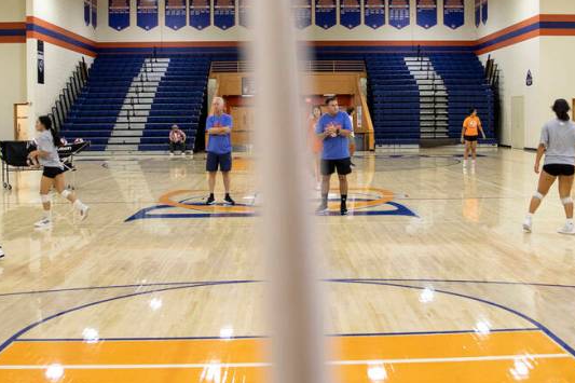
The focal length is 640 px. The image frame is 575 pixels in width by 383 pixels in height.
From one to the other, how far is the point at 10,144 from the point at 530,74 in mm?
17609

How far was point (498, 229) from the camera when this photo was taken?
7422 mm

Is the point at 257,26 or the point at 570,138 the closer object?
the point at 257,26

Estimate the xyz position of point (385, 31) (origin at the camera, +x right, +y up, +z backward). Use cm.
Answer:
(444, 723, -2836)

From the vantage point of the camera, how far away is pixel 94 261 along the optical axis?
19.5 ft

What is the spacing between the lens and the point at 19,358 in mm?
3501

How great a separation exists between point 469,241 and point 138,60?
77.6 feet

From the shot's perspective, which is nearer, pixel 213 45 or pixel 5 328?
pixel 5 328

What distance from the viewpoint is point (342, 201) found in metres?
8.61

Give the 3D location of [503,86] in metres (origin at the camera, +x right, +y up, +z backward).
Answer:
(8.67, 4.22, -25.24)

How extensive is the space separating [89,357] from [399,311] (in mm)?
1989

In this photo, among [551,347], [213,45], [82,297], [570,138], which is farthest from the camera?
[213,45]

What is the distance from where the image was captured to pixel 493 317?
162 inches

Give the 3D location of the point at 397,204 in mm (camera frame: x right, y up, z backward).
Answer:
(1651, -185, -9553)

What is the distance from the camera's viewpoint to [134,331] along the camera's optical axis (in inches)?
156

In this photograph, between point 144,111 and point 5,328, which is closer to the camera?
point 5,328

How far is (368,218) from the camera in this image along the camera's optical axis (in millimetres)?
8266

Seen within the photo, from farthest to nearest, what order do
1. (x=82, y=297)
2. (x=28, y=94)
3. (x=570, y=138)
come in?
(x=28, y=94) → (x=570, y=138) → (x=82, y=297)

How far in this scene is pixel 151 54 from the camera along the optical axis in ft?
93.0

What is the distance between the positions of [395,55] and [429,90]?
2836 millimetres

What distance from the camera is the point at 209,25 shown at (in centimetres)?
2812

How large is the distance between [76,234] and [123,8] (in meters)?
22.9

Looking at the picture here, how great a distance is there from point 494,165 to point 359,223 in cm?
985
